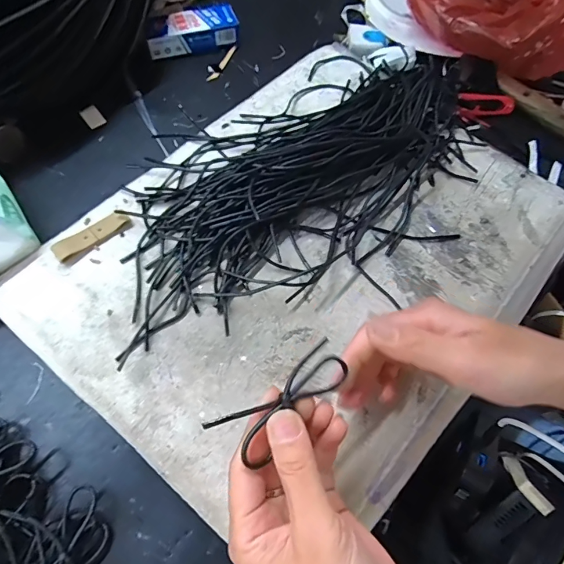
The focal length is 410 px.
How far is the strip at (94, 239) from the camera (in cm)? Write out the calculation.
Edge pixels: (55, 255), (128, 217)
Actual size: about 6.4 cm
Size in pixels = sqrt((128 - 55)^2 + (255 - 217)^2) = 82 px
Distance = focal length * actual size / size in pixels = 410 * 6.4 / 82 = 32.0 cm
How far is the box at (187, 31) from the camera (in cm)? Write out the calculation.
Edge pixels: (147, 41), (239, 22)
Actual size: about 10.5 cm
Size in pixels = sqrt((239 - 147)^2 + (41 - 22)^2) = 94 px
Distance = focal length * actual size / size in pixels = 410 * 10.5 / 94 = 45.8 cm
